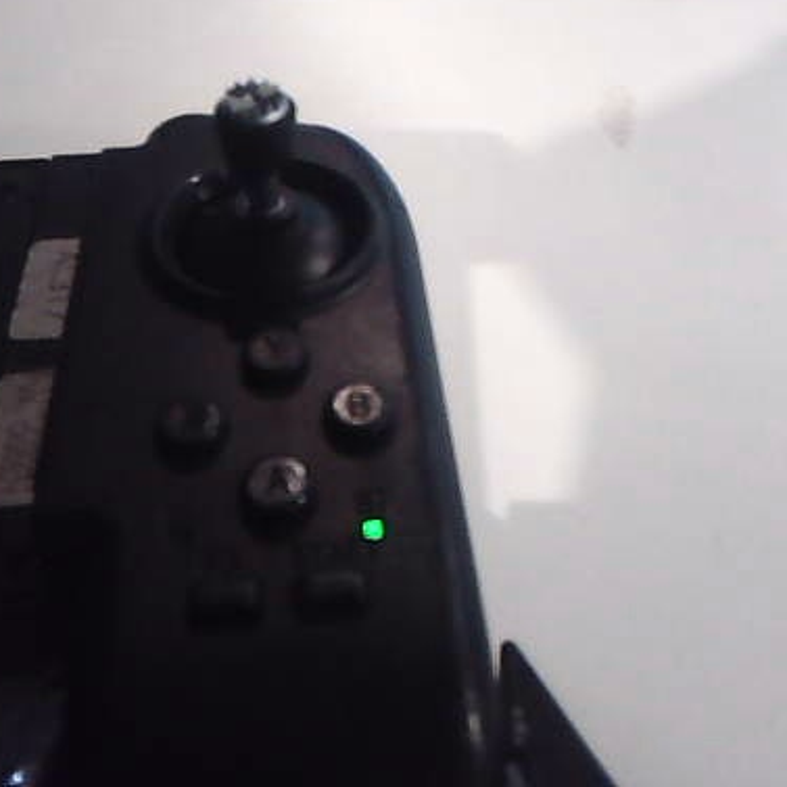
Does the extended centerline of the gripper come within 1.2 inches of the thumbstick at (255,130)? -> no
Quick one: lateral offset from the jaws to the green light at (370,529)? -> right 0.3 inches
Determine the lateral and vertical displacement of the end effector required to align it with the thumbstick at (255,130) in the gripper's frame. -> left 0.2 inches / up 1.6 inches
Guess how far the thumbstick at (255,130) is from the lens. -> 4.2 inches
